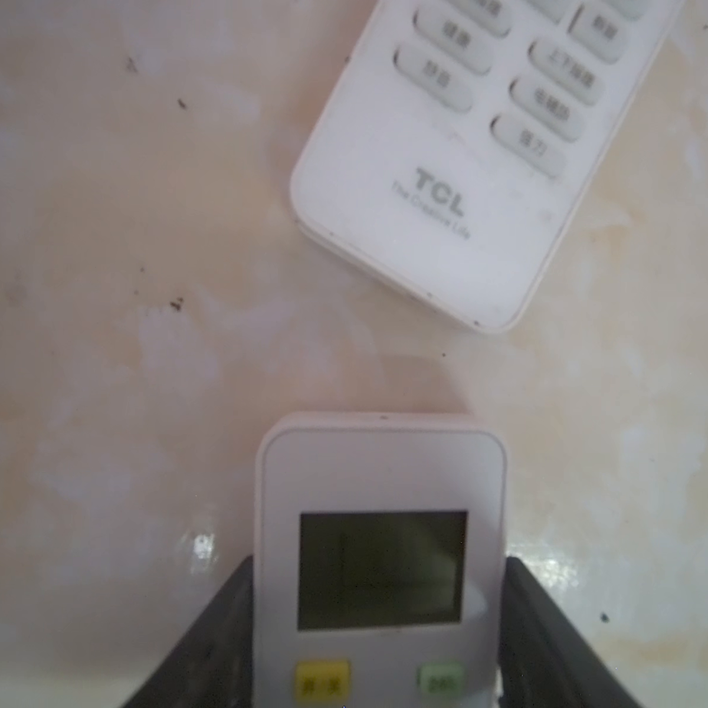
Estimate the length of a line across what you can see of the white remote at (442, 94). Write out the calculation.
Real size ≈ 5.4 cm
Endpoints: (354, 49), (594, 172)
Size in the image = √((594 − 354)² + (172 − 49)²) = 270 px
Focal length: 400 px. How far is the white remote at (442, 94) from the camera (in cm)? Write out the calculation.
Depth = focal length × real size / size in the image = 400 × 5.4 / 270 = 8.0 cm
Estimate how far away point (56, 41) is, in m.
0.083
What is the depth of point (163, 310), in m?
0.090
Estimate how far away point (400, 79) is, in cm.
7.7
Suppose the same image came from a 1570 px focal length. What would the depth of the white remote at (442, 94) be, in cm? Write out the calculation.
Depth = focal length × real size / size in the image = 1570 × 5.4 / 270 = 31.4 cm
